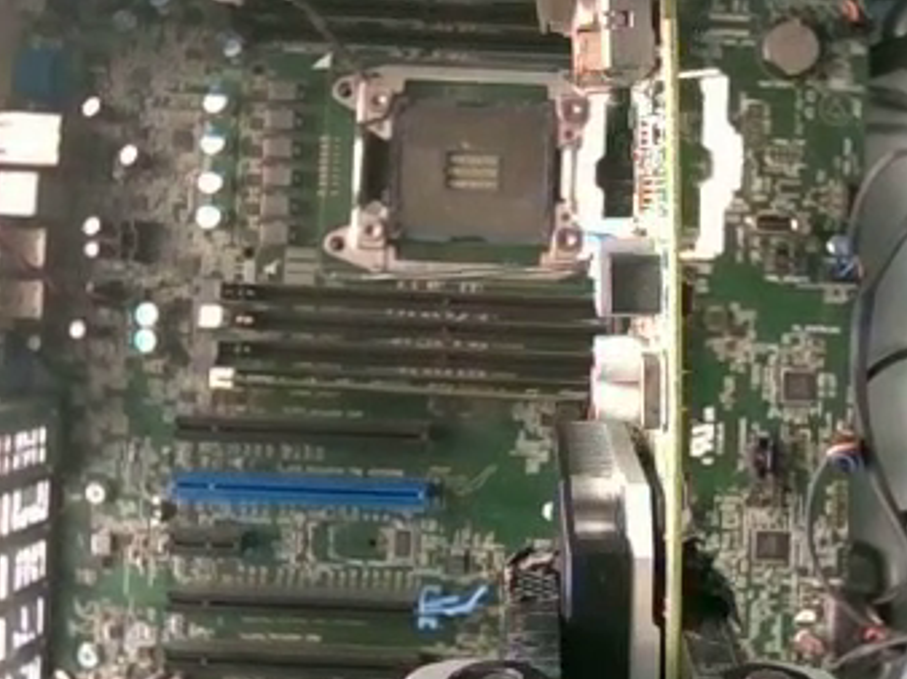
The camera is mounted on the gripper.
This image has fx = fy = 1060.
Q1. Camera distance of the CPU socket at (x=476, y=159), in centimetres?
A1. 38.2

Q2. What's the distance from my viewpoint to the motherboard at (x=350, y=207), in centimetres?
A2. 38.2

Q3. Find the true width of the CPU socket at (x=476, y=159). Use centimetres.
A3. 8.6

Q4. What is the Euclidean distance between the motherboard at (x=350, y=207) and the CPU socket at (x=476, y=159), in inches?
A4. 1.9

